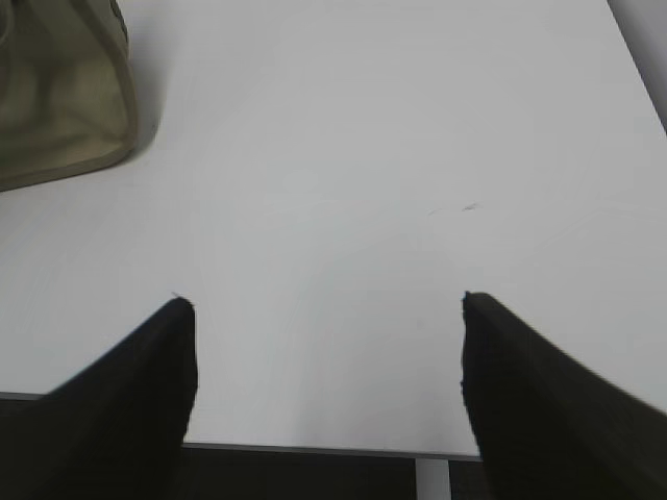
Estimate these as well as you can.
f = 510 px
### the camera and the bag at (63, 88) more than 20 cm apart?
Yep

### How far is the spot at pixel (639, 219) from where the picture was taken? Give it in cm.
42.7 cm

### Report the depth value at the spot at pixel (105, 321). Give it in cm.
37.9 cm

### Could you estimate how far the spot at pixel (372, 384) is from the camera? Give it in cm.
35.2 cm

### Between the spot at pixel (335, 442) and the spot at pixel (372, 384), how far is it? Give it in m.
0.045 m

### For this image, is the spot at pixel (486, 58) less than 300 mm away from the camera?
Nope

